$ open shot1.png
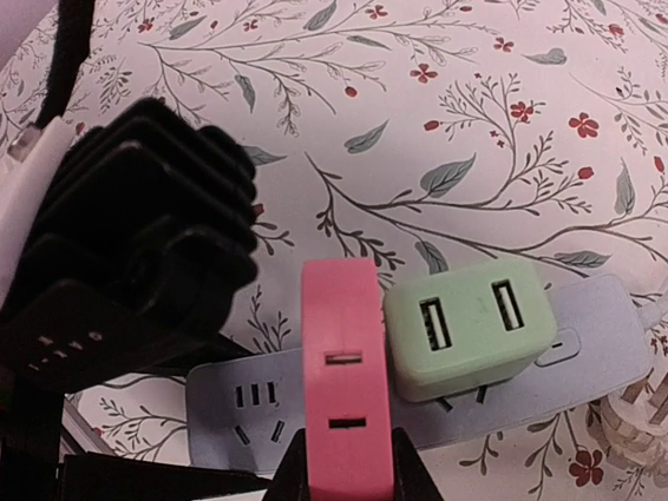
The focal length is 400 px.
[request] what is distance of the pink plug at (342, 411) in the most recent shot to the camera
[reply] ~0.072m
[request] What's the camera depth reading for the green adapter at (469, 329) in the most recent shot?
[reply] ~0.086m
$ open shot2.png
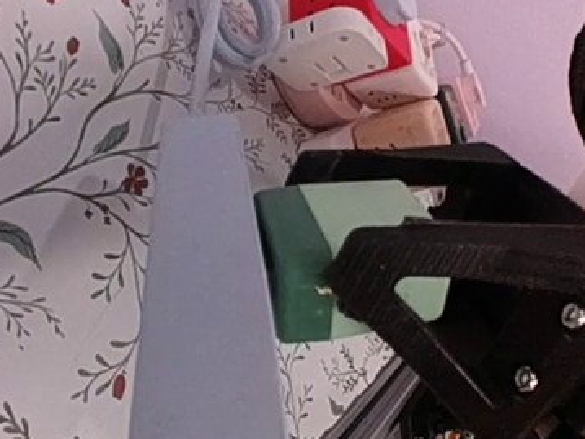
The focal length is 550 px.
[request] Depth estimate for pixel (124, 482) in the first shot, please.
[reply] ~0.082m
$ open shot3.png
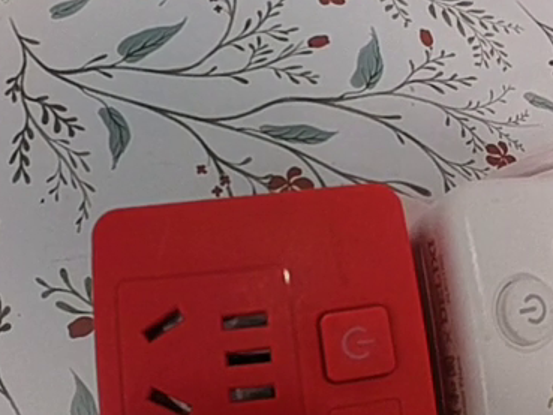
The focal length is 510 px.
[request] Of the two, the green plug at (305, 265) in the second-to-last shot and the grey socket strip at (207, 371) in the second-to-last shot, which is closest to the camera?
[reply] the grey socket strip
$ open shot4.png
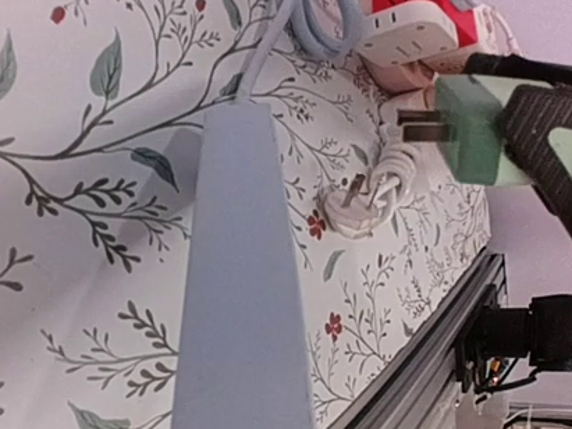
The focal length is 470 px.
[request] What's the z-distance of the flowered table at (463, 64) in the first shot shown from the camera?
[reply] ~0.202m
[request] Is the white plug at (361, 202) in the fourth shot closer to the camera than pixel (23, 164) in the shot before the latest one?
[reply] no
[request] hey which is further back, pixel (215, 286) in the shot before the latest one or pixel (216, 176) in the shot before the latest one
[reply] pixel (216, 176) in the shot before the latest one
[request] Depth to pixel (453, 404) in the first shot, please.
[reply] ~0.113m
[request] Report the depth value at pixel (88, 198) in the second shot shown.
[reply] ~0.216m
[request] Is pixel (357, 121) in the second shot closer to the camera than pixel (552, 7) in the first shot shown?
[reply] no
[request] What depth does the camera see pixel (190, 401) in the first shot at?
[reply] ~0.140m
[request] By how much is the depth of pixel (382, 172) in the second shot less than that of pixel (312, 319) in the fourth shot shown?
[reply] 0.101m
